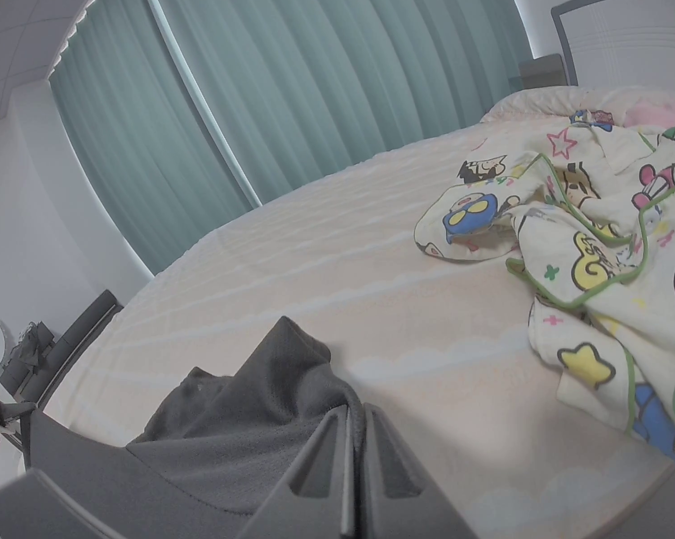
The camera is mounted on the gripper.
Prompt: Order pixel (250, 113) and pixel (154, 382) by distance to the camera: which is closest? Reply in plain English.
Response: It looks like pixel (154, 382) is nearer.

Prompt: So how far away from us is pixel (172, 186) in this picture? In cm, please. Reply in plain English.
Response: Pixel (172, 186) sits about 148.8 cm away.

Prompt: Depth-wise, pixel (464, 420) or pixel (480, 114): which comes first? Reply in plain English.
Response: It looks like pixel (464, 420) is nearer.

Prompt: Distance from pixel (327, 327) to pixel (154, 382)? In cm, please. Reply in plain English.
Response: Roughly 23.6 cm in a straight line.

Prompt: How far back from the lens is pixel (294, 418)? In cm, please. Reply in plain English.
Response: Approximately 11.1 cm.

Prompt: Is pixel (327, 327) less than 10 cm from the camera? Yes or no?
Response: No.

Prompt: Find the distance between pixel (172, 186) and pixel (464, 420). In cm, please. Reply in plain English.
Response: Approximately 202.3 cm.

